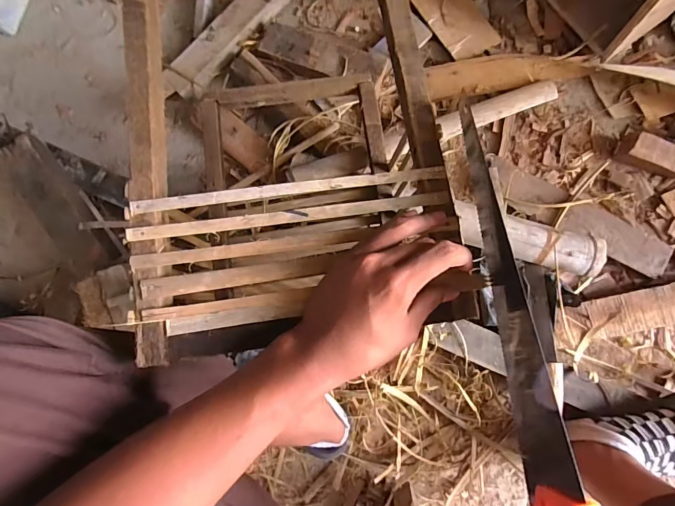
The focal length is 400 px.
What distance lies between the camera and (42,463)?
28.0 centimetres

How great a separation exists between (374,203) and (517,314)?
0.407 metres

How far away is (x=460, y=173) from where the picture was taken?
2.341ft

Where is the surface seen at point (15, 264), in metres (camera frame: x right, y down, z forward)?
(-0.625, 0.023, 0.811)

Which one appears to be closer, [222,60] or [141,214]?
[141,214]

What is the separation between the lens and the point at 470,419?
2.089ft

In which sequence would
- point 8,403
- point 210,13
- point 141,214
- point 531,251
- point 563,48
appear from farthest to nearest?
point 210,13, point 563,48, point 531,251, point 141,214, point 8,403

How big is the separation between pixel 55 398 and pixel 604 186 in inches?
31.00

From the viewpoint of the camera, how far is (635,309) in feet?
2.010

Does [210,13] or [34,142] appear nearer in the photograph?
[34,142]

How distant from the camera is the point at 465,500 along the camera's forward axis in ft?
2.155

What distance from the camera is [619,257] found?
2.129 ft

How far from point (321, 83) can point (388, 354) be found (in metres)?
0.480

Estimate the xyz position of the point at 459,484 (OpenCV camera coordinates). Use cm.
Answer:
(20.1, 37.8, 64.6)

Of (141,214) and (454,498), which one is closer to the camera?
(141,214)

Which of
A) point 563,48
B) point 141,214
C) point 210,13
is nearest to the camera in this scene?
point 141,214

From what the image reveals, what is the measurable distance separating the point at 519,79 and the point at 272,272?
1.987 feet

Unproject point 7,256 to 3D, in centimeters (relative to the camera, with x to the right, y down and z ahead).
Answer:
(-63.3, 0.8, 80.4)

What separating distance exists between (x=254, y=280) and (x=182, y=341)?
7.9 centimetres

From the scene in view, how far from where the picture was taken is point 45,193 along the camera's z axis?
2.271 ft

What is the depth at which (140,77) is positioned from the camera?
1.198 ft

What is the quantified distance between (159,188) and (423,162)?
0.776 feet

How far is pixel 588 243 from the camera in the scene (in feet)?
2.016
